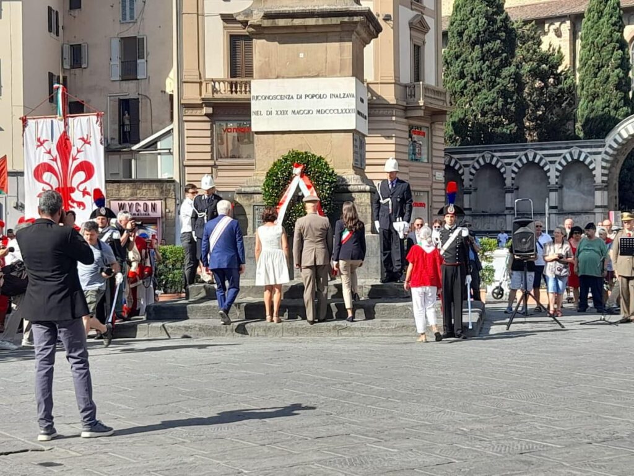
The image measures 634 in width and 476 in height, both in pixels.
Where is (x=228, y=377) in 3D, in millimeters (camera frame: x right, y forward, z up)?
(-868, 11164, -1357)

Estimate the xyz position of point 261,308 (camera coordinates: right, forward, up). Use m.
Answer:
(-0.78, 16.00, -0.99)

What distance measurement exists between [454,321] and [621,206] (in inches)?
1851

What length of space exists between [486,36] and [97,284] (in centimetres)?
4767

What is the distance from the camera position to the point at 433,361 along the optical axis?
493 inches

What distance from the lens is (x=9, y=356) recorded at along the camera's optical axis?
14.2 meters

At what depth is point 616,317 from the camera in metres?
20.2

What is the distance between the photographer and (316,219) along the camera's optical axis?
603 inches

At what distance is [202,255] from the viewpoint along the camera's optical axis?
15.4 meters

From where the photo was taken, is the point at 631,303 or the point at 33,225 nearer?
the point at 33,225

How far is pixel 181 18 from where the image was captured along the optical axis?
45.3 m

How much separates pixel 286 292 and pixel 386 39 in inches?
1209

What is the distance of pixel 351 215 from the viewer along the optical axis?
15.4 metres

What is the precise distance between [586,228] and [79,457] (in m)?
16.3

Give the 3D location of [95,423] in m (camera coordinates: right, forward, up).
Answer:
(-1.61, 8.33, -1.35)

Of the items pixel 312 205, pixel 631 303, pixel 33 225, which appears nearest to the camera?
pixel 33 225

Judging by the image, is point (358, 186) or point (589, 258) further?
point (589, 258)

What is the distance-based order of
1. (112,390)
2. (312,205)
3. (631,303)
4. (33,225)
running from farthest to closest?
(631,303)
(312,205)
(112,390)
(33,225)

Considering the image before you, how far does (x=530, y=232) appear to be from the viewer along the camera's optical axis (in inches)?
698

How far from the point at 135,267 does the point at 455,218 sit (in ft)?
17.7

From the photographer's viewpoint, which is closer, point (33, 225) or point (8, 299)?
point (33, 225)

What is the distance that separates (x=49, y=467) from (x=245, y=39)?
129 ft

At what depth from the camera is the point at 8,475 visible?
7.10 m
